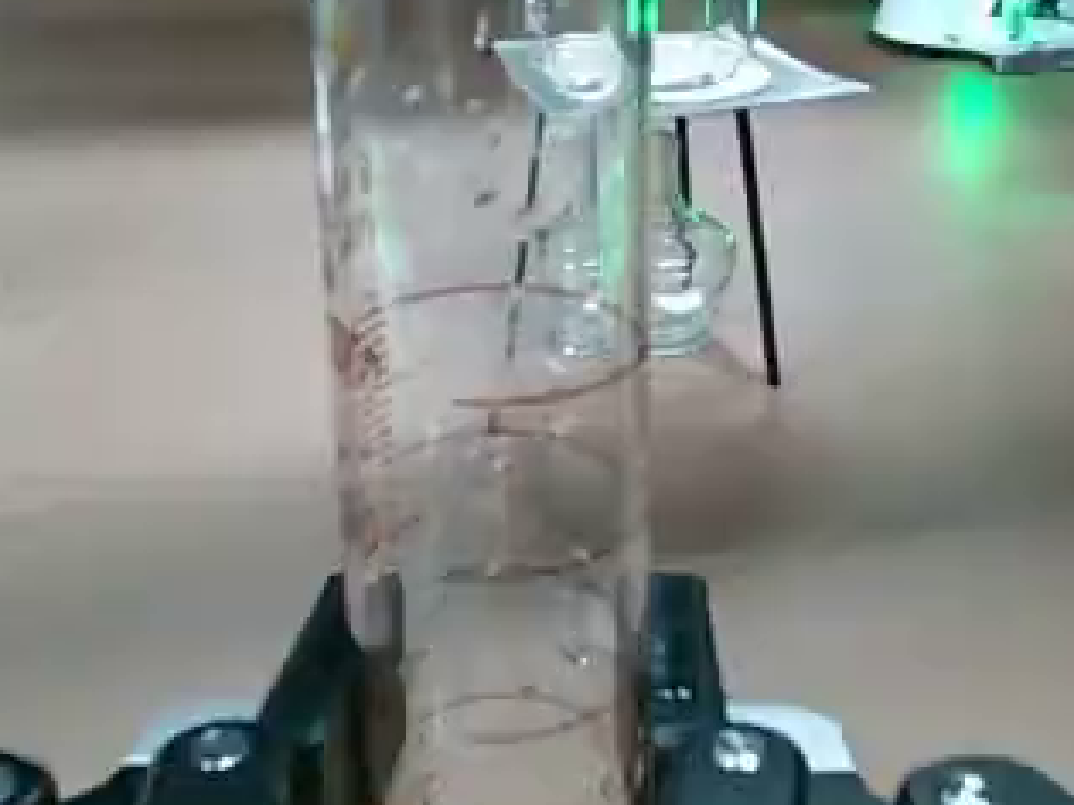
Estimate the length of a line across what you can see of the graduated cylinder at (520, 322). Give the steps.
True size ≈ 2.8 cm
Edges: (325, 322), (646, 322)
Size in pixels = 646 - 325 = 321 px
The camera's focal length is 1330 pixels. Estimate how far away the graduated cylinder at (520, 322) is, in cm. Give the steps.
Distance = focal length · true size / size in pixels = 1330 · 2.8 / 321 = 11.6 cm
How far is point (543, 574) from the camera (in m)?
0.12
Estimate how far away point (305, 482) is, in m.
0.50
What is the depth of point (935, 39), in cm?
114.9
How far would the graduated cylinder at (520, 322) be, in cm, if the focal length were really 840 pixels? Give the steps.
Distance = focal length · true size / size in pixels = 840 · 2.8 / 321 = 7.3 cm
